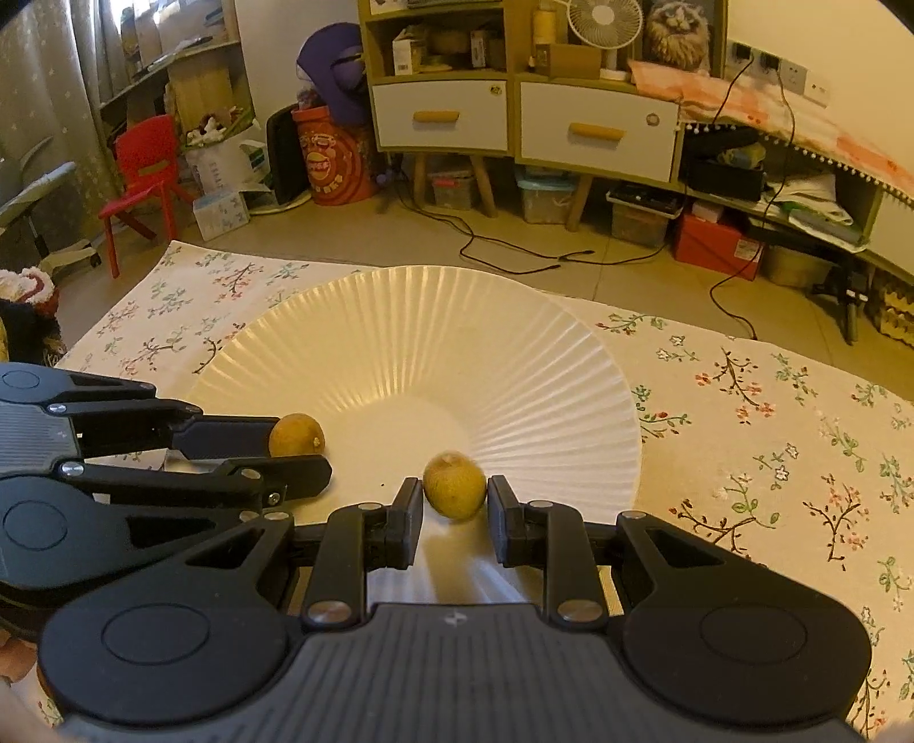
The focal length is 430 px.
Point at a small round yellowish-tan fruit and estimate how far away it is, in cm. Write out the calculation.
Position in the image: (452, 478)
Opposite edges: (430, 461), (478, 509)
Size in pixels = √((478 − 430)² + (509 − 461)²) = 68 px
Actual size ≈ 2.4 cm
Depth = focal length × actual size / size in pixels = 430 × 2.4 / 68 = 15.2 cm
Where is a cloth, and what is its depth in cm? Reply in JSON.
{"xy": [782, 458], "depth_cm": 17.9}
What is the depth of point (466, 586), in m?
0.14
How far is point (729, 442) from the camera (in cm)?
19.3
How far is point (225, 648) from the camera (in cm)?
4.3
